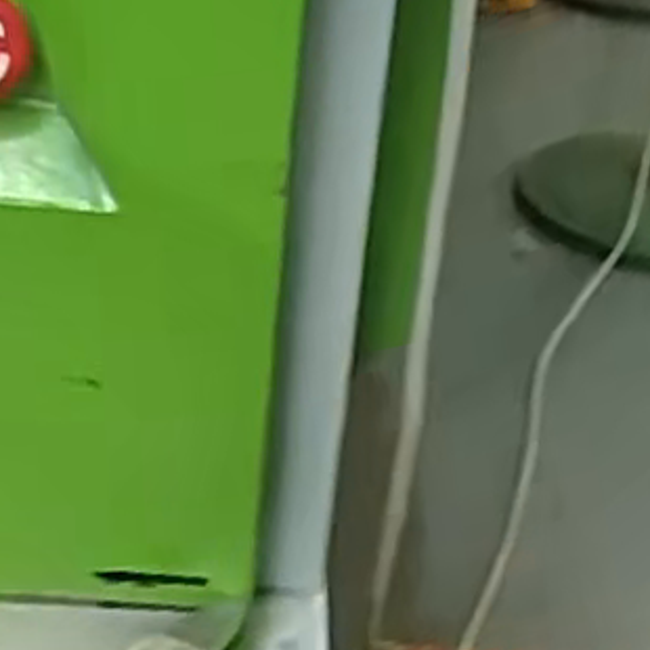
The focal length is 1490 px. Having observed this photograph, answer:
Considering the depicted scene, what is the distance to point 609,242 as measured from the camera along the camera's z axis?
2.225m

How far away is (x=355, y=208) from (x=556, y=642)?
1.233m

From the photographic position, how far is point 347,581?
83.6cm

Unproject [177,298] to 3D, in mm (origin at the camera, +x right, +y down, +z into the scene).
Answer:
(-51, -9, 507)

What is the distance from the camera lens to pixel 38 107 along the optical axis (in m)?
0.466

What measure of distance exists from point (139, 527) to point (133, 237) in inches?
7.83

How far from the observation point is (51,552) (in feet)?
2.244

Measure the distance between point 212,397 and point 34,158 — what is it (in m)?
0.132

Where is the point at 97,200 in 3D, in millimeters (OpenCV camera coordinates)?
(-72, -39, 467)

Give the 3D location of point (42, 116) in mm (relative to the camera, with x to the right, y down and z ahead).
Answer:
(-89, -66, 467)

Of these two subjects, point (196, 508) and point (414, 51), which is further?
point (196, 508)

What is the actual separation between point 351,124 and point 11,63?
0.369 feet

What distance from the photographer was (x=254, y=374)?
1.775 feet

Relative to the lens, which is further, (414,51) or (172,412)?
(172,412)

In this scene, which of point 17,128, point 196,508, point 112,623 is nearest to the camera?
point 17,128

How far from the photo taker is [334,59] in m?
0.456

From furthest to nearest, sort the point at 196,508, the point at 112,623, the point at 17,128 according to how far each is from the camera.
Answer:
the point at 196,508 > the point at 112,623 > the point at 17,128

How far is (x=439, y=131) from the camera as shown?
22.94 inches

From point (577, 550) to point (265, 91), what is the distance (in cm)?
131.1

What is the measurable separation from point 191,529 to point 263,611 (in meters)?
0.057

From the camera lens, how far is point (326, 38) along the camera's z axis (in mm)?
444

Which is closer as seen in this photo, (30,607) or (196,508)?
(30,607)

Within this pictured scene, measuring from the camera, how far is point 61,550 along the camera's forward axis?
68.2 cm
